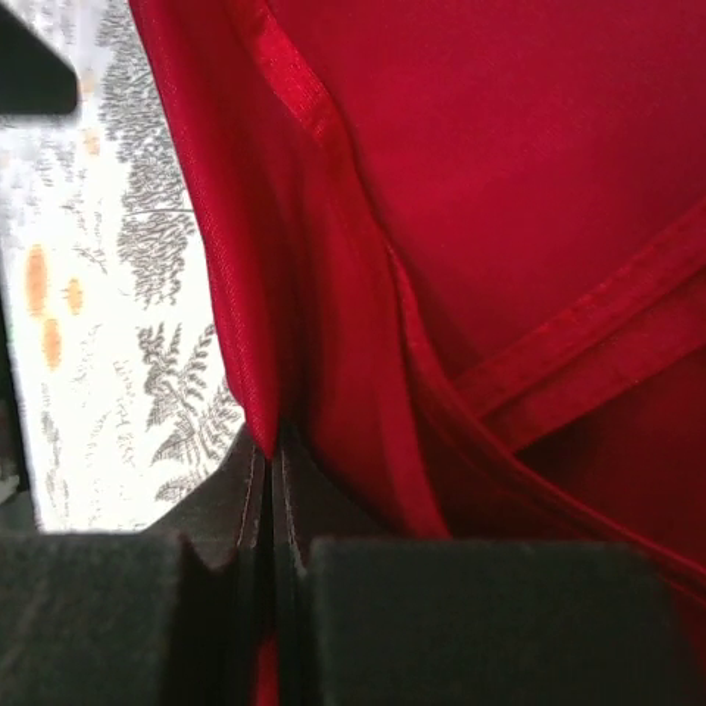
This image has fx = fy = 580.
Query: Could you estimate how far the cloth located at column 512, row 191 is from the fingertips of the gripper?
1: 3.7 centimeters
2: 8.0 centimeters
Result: 2
